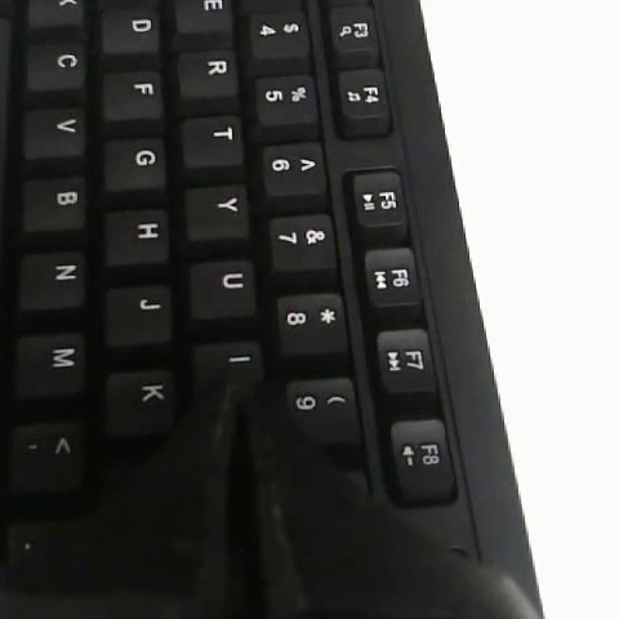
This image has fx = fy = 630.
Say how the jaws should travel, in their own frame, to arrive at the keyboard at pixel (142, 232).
left: 0.022 m / up: 0.033 m / forward: 0.041 m
